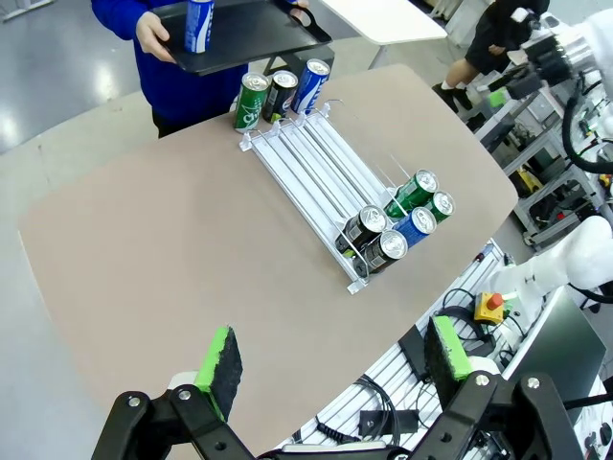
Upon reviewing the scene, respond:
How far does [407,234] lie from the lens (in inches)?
23.49

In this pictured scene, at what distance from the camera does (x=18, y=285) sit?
3.692 feet

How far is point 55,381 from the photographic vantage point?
1.040 m

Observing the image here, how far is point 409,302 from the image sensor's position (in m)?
0.671

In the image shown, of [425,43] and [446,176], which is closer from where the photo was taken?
[446,176]

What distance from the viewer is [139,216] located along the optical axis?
57.0 cm

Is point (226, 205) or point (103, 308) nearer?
point (103, 308)

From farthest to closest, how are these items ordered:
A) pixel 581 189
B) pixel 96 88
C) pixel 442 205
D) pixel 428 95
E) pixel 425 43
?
pixel 425 43 > pixel 581 189 > pixel 96 88 > pixel 428 95 > pixel 442 205

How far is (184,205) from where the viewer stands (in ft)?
1.985

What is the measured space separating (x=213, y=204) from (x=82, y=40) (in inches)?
86.49

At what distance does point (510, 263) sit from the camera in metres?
0.989

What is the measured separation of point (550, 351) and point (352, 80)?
1005 mm

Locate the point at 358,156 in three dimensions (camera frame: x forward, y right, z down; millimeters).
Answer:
(786, 122, -181)

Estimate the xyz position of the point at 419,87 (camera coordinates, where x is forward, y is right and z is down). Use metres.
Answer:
(1.011, 0.364, -0.474)

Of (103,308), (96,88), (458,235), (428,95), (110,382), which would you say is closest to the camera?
(110,382)

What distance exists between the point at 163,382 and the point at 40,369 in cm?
107.4

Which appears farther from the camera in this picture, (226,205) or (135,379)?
(226,205)

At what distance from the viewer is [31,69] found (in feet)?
5.075

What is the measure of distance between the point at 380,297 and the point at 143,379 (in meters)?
0.453

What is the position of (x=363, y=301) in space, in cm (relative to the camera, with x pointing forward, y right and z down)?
(64.0, 10.8, 12.6)

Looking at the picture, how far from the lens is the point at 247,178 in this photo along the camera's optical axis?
669 millimetres

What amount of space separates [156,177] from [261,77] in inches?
10.93

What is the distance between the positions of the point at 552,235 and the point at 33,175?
3.184 m
